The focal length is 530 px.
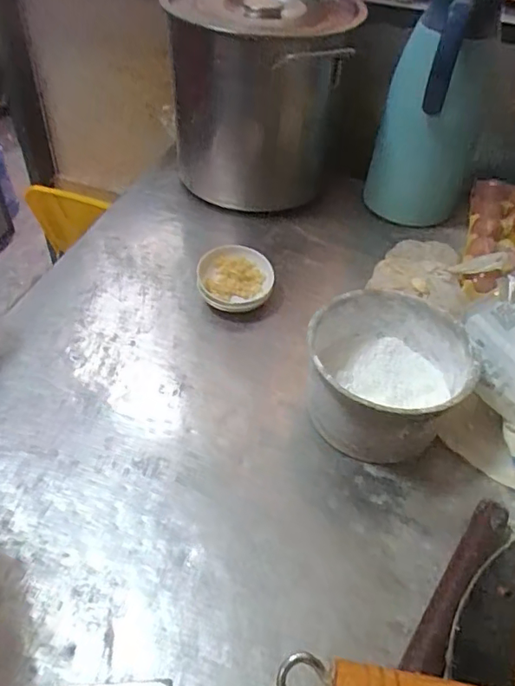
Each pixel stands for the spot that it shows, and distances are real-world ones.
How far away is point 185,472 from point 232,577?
0.104 m

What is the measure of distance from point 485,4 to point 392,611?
67.9cm

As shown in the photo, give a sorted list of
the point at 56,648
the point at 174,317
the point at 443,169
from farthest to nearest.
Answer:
the point at 443,169
the point at 174,317
the point at 56,648

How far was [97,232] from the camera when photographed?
723 millimetres

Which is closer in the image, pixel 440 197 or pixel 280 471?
pixel 280 471

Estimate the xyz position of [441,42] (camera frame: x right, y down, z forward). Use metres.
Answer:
(0.251, -0.410, 0.725)

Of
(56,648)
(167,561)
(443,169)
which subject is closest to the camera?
(56,648)

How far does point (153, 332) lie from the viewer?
0.616 meters

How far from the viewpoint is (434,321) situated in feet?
1.765

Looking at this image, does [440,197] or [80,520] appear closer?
[80,520]

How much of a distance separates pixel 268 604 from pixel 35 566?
18.9 cm

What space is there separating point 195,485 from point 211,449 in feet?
0.131

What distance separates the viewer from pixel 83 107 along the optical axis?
101.4 centimetres

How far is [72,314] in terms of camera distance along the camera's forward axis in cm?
62.0

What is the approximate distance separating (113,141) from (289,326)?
0.631m

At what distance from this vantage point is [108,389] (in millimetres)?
563

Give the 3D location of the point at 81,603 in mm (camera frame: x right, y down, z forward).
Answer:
(-136, 202, 414)

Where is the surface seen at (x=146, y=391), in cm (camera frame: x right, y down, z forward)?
(-11.7, 5.2, 56.2)

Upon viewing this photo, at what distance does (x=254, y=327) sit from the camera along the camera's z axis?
2.062ft

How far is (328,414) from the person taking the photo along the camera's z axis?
19.78 inches

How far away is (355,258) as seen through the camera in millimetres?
737

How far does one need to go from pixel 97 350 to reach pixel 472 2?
587mm
